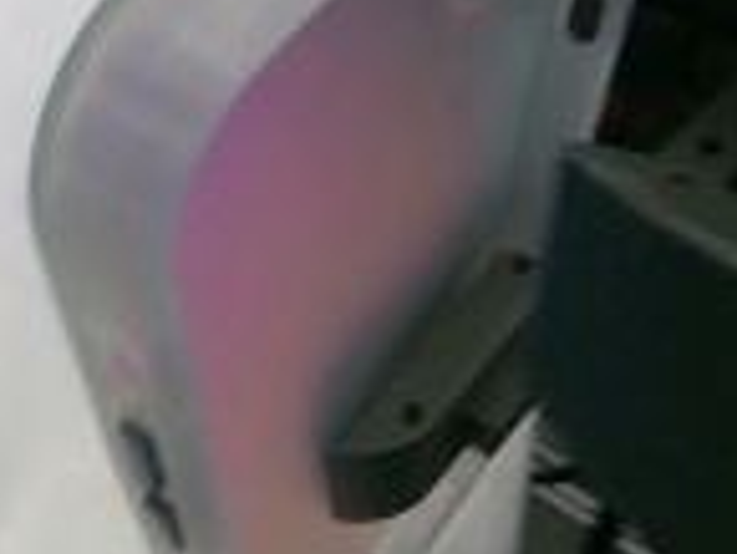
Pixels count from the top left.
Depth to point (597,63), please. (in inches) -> About 7.6 inches from the camera.
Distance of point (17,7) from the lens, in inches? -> Estimated at 16.9 inches.
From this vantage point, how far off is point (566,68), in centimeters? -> That's 19.2 centimeters.
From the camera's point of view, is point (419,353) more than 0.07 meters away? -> Yes.
